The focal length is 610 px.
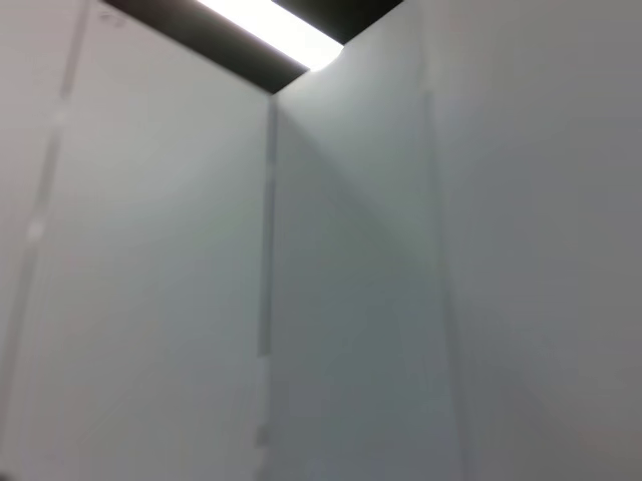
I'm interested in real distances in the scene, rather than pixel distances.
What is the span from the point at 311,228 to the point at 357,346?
0.782 ft

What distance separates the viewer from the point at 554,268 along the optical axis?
686 mm

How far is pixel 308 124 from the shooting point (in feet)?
3.666

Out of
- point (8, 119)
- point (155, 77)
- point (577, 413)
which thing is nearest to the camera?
point (577, 413)

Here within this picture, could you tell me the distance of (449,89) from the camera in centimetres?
89.3

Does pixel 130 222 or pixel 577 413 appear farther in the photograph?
pixel 130 222

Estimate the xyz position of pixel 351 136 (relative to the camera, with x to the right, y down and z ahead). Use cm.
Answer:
(4.0, -17.7, 102.0)

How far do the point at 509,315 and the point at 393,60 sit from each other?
19.73 inches

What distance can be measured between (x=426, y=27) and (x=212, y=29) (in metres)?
1.373

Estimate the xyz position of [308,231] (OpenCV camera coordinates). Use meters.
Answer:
(-0.033, -0.017, 1.011)

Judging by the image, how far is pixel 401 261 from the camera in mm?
849

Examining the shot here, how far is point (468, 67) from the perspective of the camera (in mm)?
879

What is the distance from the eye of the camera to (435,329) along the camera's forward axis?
770 millimetres

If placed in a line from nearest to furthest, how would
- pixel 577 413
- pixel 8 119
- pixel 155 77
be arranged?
1. pixel 577 413
2. pixel 8 119
3. pixel 155 77

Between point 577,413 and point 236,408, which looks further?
point 236,408

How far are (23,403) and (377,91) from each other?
689 millimetres

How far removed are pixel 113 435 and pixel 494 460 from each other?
479 millimetres

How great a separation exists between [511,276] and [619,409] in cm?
18.8

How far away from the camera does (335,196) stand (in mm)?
996

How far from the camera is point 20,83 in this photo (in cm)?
85.3

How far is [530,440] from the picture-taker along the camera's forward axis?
0.641 m

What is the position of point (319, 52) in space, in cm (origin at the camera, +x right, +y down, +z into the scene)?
(-1.9, -42.9, 137.9)
